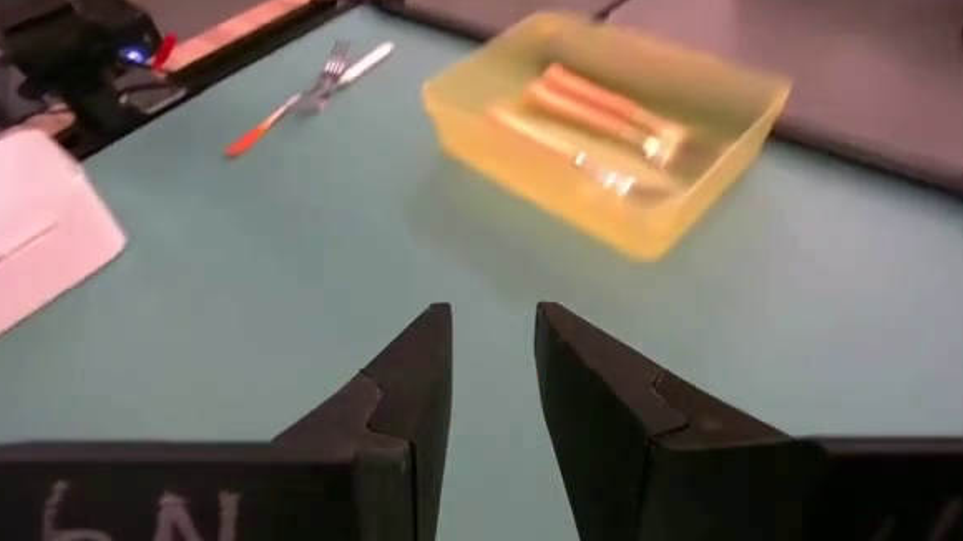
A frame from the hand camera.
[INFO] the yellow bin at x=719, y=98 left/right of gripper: right
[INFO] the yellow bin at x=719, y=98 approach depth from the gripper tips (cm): 38.5
